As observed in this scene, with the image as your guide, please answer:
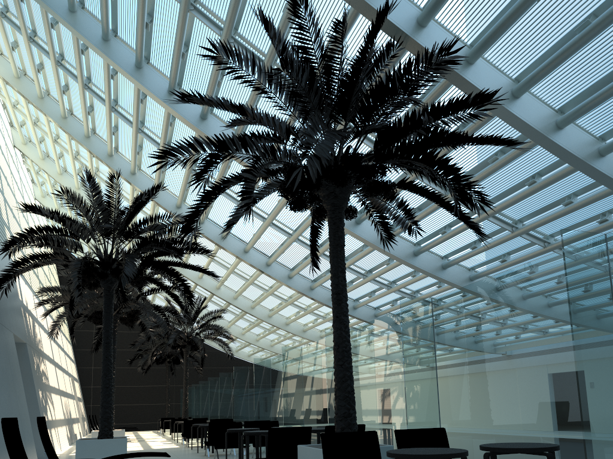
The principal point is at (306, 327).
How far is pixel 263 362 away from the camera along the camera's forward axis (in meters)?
15.2

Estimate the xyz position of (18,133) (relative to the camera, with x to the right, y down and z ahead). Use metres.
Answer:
(-12.79, -8.57, 23.16)

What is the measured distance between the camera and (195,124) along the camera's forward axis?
515 inches

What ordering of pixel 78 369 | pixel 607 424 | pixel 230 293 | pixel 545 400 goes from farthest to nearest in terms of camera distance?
1. pixel 78 369
2. pixel 230 293
3. pixel 545 400
4. pixel 607 424

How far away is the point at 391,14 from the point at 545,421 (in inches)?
251

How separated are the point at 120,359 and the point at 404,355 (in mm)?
31282

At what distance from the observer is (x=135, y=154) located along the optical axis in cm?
1707

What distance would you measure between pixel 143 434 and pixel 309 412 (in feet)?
63.1

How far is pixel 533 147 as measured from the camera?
9.35 metres

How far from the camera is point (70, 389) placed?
26.1 metres

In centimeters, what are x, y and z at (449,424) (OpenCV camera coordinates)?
(189, 130, 691)

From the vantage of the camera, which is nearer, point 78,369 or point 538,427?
point 538,427

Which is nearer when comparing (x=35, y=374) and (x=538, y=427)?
(x=538, y=427)

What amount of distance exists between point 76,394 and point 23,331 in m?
16.1

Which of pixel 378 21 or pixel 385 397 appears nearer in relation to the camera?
pixel 378 21

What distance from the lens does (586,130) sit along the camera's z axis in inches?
356

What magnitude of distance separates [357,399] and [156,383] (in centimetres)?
2842

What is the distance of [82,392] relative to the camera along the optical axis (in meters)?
34.0

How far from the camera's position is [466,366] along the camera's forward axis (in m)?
6.59

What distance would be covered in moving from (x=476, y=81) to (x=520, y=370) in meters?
5.10

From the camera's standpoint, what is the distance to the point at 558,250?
12.5 metres

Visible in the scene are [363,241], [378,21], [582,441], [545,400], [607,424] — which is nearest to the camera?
[607,424]

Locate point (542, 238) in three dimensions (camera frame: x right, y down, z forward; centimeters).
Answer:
(556, -209, 1232)
